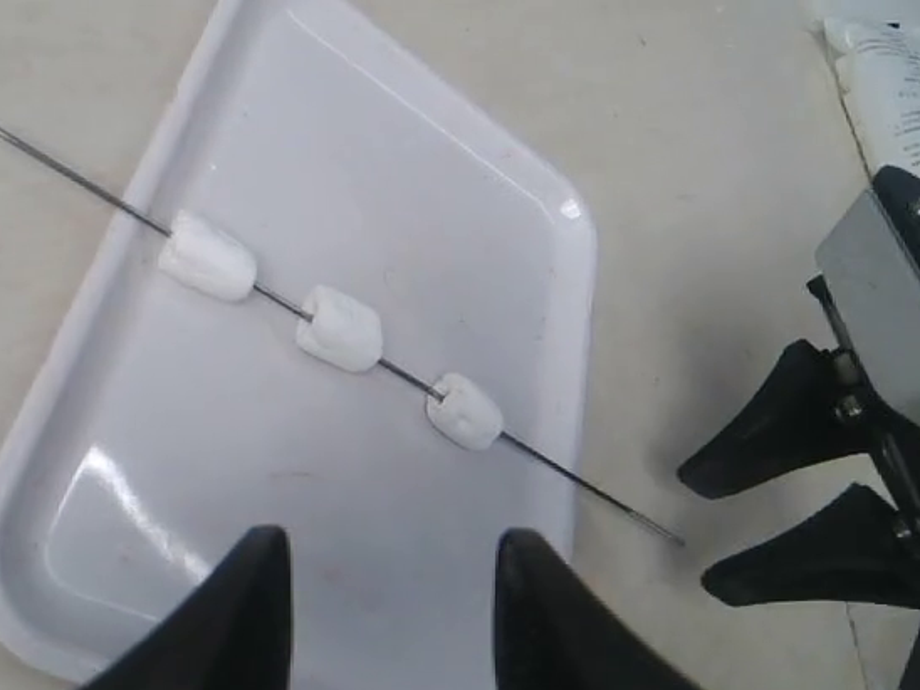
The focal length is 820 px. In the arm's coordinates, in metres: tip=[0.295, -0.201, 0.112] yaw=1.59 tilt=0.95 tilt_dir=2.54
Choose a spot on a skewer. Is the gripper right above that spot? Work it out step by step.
Skewer: pixel (69, 170)
Spot straight below the gripper: (93, 625)
Gap right in the picture ≈ -0.022 m
Gap up in the picture ≈ 0.126 m
Picture right, in the arm's axes = (cos(yaw), sin(yaw)) = (cos(1.59), sin(1.59)) = (-0.019, 1.000)
Picture up, in the arm's axes = (-sin(yaw), cos(yaw)) = (-1.000, -0.019)
Move = gap right × picture right + gap up × picture up = -0.022 × (-0.019, 1.000) + 0.126 × (-1.000, -0.019) = (-0.126, -0.024) m
New position = tip + move = (0.295, -0.201) + (-0.126, -0.024) = (0.169, -0.225) m
Distance to move = √((-0.126)² + (-0.024)²) = 0.128 m
Lined up (within 0.02 m)? 0.128 ≥ 0.02, so no
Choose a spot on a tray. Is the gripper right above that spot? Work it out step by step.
Tray: pixel (356, 167)
Spot straight below the gripper: (93, 625)
Gap right in the picture ≈ 0.080 m
Gap up in the picture ≈ 0.169 m
Picture right, in the arm's axes = (cos(yaw), sin(yaw)) = (cos(1.59), sin(1.59)) = (-0.019, 1.000)
Picture up, in the arm's axes = (-sin(yaw), cos(yaw)) = (-1.000, -0.019)
Move = gap right × picture right + gap up × picture up = 0.080 × (-0.019, 1.000) + 0.169 × (-1.000, -0.019) = (-0.171, 0.077) m
New position = tip + move = (0.295, -0.201) + (-0.171, 0.077) = (0.124, -0.124) m
Distance to move = √((-0.171)² + 0.077²) = 0.188 m
Lined up (within 0.02 m)? 0.188 ≥ 0.02, so no
